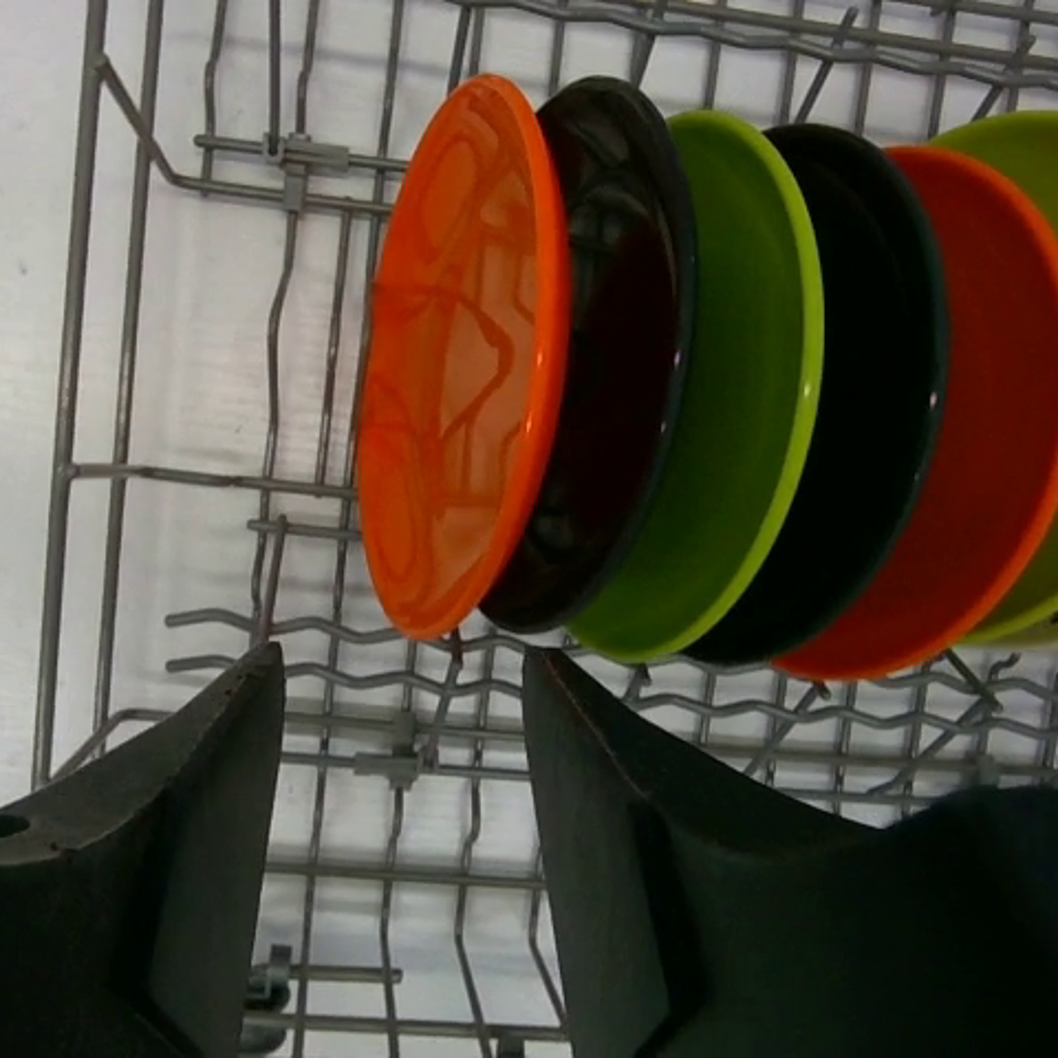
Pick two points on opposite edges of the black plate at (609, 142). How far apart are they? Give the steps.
Physical size ~ 12.1 cm
Opposite edges: (569, 617), (631, 88)
Size in the image = sqrt((631 - 569)**2 + (617 - 88)**2) = 533 px
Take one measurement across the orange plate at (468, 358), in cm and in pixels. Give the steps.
Physical size ~ 13.2 cm
Opposite edges: (438, 633), (495, 76)
Size in the image = sqrt((495 - 438)**2 + (633 - 76)**2) = 560 px
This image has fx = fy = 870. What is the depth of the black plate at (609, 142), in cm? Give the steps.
Distance from the camera = focal length * physical size / size in the image = 870 * 12.1 / 533 = 19.8 cm
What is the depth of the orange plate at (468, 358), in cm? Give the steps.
Distance from the camera = focal length * physical size / size in the image = 870 * 13.2 / 560 = 20.5 cm
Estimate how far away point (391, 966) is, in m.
0.328
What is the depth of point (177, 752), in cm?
9.6
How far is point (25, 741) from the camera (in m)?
0.312
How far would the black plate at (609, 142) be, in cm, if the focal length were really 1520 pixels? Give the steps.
Distance from the camera = focal length * physical size / size in the image = 1520 * 12.1 / 533 = 34.5 cm
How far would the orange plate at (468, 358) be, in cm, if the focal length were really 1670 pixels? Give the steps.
Distance from the camera = focal length * physical size / size in the image = 1670 * 13.2 / 560 = 39.4 cm
